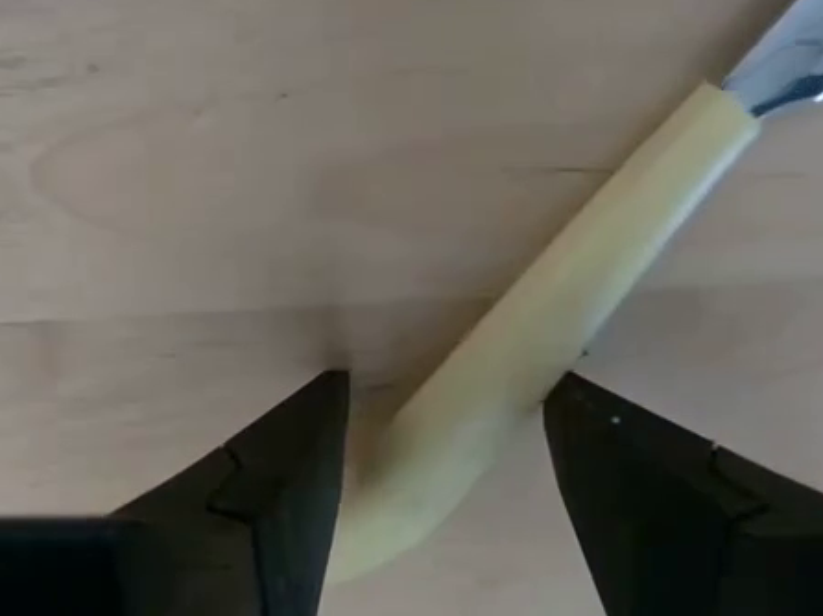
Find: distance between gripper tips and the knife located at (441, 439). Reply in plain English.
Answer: Something like 0.3 inches.
